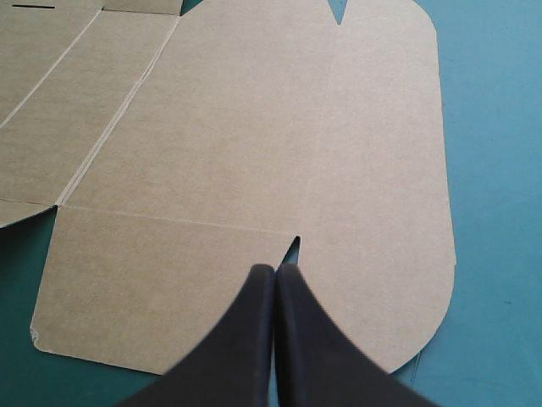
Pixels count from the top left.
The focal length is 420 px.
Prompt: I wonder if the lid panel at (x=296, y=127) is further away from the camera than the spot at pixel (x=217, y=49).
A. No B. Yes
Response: A

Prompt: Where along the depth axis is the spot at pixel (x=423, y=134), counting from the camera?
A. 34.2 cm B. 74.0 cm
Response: A

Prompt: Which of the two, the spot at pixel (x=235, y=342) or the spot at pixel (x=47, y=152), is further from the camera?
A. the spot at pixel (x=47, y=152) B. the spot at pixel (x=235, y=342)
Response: A

